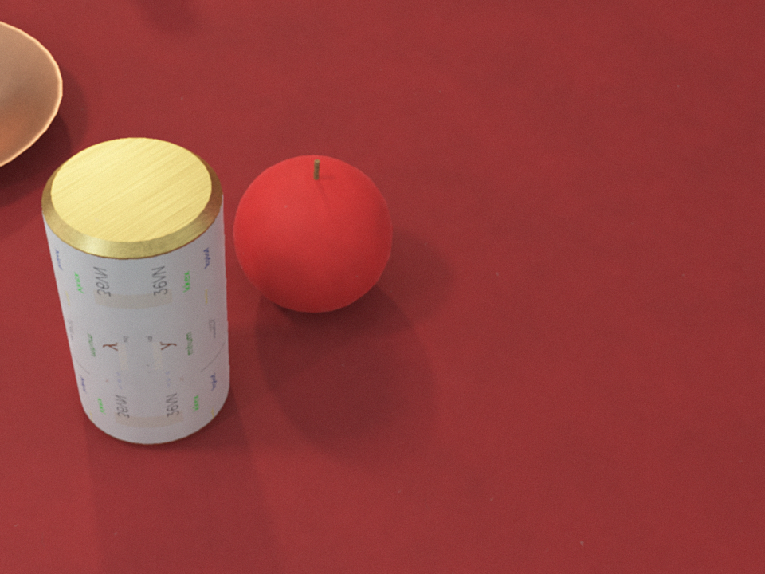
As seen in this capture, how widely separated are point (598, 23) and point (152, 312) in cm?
44.8

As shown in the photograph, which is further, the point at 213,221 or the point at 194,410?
the point at 194,410

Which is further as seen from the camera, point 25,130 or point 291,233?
point 25,130

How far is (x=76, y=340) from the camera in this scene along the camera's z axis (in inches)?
16.47

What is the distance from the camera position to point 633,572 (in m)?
0.434

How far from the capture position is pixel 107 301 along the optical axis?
1.271ft

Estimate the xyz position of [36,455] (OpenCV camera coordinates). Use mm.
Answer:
(-148, 72, 449)

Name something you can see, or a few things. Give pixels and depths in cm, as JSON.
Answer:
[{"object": "can", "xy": [142, 286], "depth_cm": 38.2}]

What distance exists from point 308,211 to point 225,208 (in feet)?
0.354

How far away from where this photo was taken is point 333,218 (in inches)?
18.55

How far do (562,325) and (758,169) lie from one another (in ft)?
0.622

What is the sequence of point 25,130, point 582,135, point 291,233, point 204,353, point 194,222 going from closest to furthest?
point 194,222 < point 204,353 < point 291,233 < point 25,130 < point 582,135

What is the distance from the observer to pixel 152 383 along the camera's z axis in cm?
42.3

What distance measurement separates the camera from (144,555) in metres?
0.421

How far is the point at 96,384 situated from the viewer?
430 mm

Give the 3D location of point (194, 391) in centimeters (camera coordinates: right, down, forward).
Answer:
(-7.9, 4.4, 43.9)

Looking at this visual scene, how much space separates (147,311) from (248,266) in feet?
0.332

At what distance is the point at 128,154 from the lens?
40.3cm
